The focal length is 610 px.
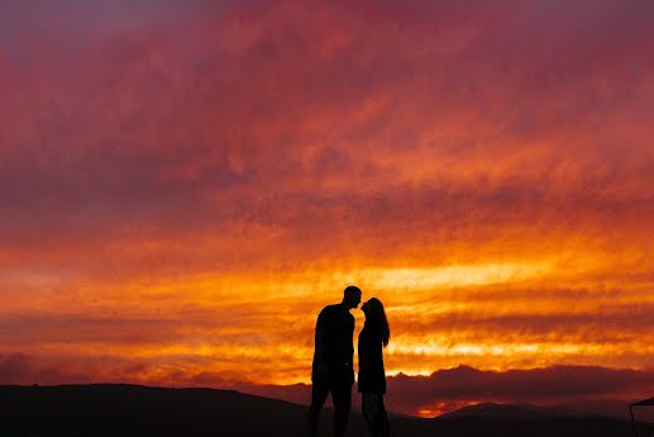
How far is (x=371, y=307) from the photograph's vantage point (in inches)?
396

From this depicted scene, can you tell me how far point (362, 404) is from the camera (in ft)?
32.4

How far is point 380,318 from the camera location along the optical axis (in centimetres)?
1002

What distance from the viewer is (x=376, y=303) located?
32.8ft
